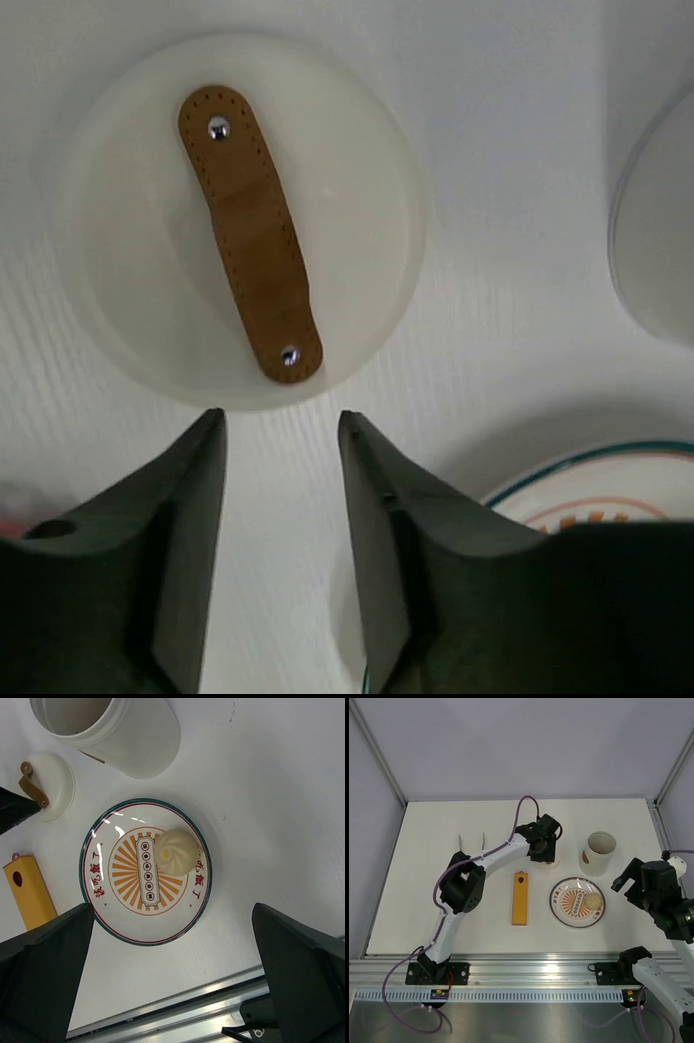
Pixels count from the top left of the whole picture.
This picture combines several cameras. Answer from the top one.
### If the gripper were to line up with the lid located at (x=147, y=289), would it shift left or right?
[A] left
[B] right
[A]

